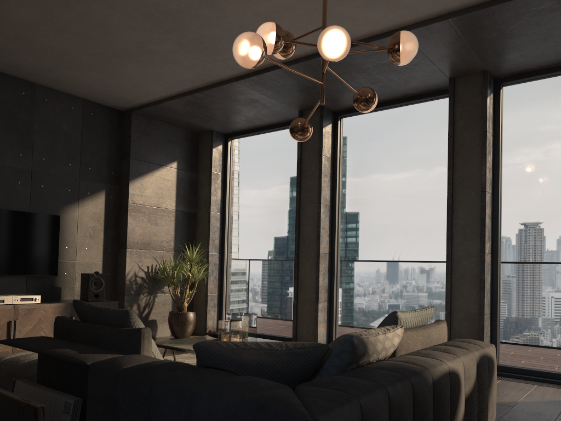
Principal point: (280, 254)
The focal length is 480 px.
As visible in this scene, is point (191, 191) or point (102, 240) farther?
point (191, 191)

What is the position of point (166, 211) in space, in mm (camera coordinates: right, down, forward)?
(-1607, -608, 6839)

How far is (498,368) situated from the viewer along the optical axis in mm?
4831

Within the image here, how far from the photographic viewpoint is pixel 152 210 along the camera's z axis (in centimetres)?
664

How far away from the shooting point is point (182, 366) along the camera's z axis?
1.87 m

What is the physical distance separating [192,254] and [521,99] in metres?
4.20

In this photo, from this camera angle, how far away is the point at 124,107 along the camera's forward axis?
6.36m

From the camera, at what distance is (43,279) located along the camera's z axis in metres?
5.65

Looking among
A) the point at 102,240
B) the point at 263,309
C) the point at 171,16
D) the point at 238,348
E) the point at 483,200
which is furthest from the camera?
the point at 263,309

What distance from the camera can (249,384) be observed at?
158cm

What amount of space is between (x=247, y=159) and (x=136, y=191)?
5.45 ft

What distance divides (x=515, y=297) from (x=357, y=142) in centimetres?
256

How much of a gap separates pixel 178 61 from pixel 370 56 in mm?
1910

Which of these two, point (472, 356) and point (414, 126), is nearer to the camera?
point (472, 356)

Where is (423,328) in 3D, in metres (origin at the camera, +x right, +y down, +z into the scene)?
(0.79, 0.41, 2.68)

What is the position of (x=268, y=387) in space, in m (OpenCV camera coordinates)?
(-0.04, 0.44, 1.59)

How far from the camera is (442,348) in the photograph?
97.3 inches

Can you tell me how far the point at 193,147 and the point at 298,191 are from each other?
2066 mm

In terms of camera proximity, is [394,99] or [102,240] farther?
[102,240]

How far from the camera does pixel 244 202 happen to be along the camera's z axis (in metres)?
7.06

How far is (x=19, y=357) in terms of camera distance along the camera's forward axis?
10.3ft

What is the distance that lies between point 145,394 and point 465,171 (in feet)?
13.7

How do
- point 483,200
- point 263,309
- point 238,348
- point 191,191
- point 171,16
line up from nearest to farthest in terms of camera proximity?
point 238,348 < point 171,16 < point 483,200 < point 263,309 < point 191,191
